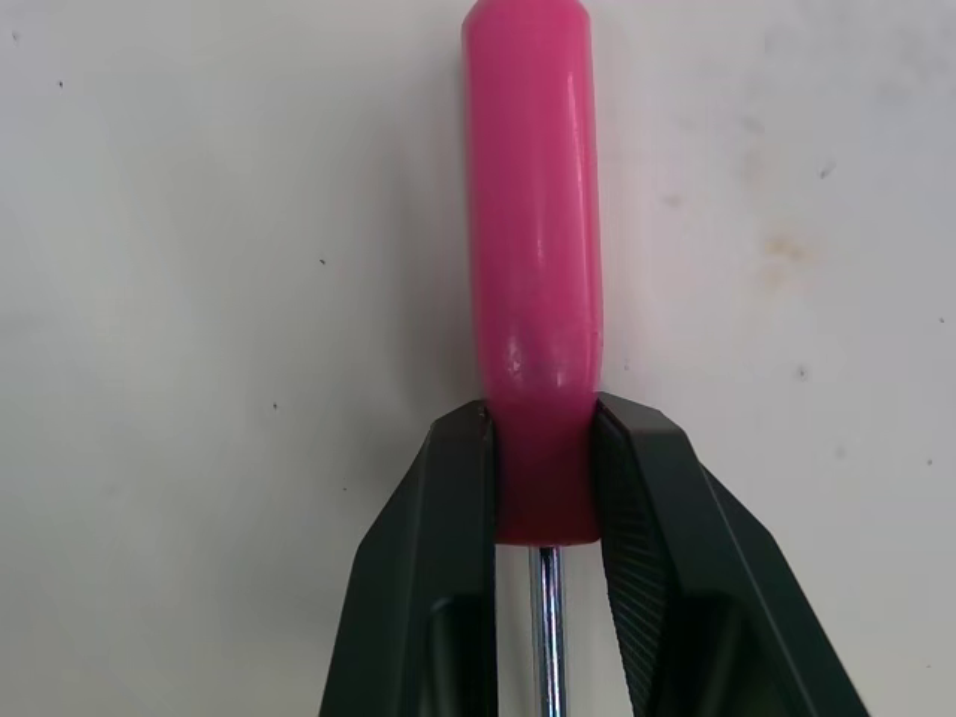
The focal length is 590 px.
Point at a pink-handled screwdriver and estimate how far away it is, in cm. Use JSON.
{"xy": [535, 226], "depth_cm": 8.6}
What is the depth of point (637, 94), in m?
0.11
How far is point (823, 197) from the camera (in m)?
0.11
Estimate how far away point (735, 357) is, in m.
0.11
